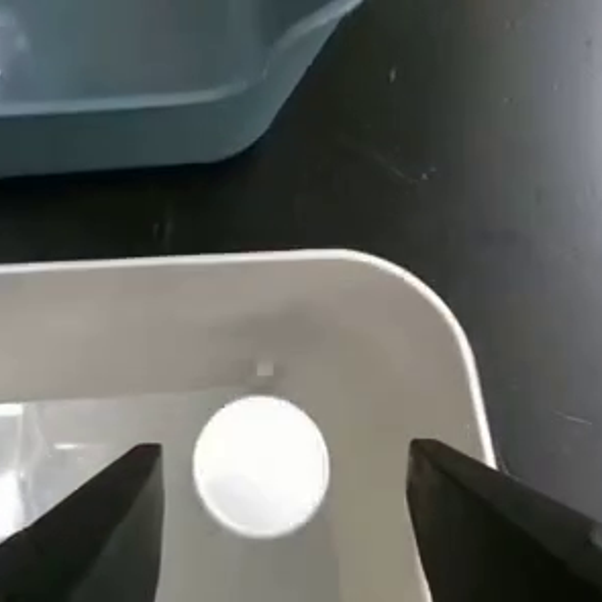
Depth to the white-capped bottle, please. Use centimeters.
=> 12.6
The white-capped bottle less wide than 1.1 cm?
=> no
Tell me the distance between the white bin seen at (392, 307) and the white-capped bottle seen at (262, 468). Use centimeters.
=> 4.0
